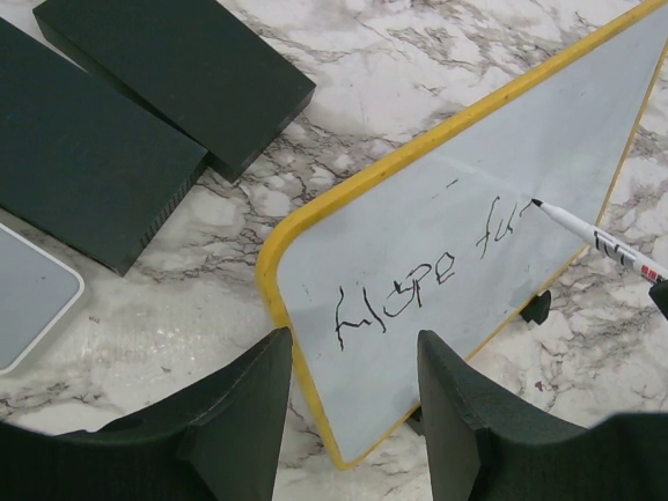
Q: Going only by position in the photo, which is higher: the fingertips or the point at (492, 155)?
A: The point at (492, 155)
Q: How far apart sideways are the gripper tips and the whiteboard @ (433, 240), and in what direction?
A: Right: 3.4cm
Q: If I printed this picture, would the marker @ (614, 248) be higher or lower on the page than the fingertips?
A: Higher
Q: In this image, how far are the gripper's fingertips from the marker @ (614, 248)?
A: ~16.6cm
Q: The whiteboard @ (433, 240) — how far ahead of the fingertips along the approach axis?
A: ~6.6cm
